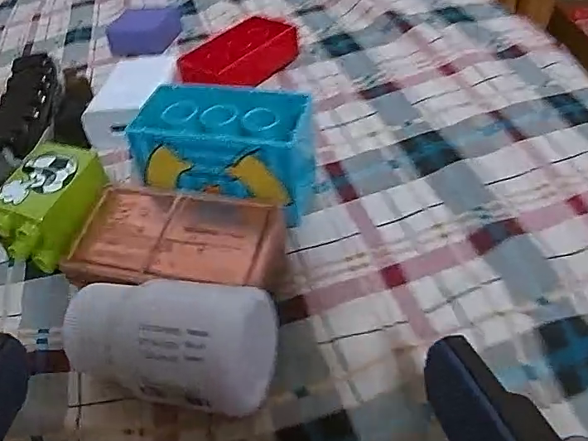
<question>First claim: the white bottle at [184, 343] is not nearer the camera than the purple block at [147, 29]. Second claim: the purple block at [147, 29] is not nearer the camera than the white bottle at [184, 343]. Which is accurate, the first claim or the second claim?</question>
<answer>the second claim</answer>
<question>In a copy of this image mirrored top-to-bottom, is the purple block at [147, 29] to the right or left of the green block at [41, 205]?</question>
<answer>right</answer>
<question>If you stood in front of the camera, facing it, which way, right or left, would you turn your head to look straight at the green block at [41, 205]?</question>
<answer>right</answer>
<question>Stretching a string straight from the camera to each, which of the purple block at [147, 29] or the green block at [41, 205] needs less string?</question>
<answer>the green block</answer>
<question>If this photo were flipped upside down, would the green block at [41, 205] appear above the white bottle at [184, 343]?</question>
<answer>no</answer>
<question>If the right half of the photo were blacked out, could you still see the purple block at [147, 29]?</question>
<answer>yes</answer>
